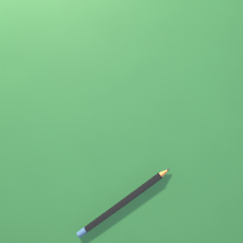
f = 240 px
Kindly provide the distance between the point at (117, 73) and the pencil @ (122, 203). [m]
0.145
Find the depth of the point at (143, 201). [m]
0.255
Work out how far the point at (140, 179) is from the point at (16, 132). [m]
0.158
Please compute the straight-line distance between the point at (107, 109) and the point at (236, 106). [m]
0.146
